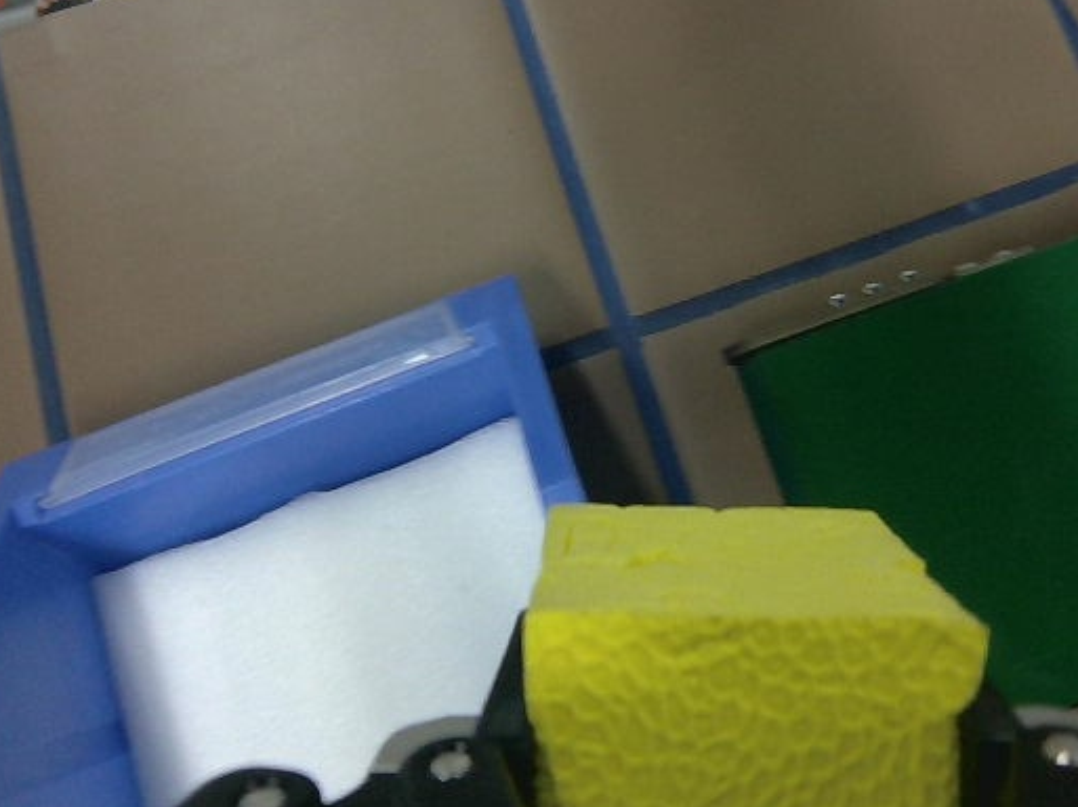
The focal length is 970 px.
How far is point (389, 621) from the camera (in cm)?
36.4
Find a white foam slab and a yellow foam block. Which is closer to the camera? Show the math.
White foam slab: at (345, 618), depth ≈ 36.5 cm
Yellow foam block: at (742, 660), depth ≈ 11.1 cm
Depths: 11.1 < 36.5
Closer: yellow foam block
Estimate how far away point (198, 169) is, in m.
0.417
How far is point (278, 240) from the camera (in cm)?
41.1
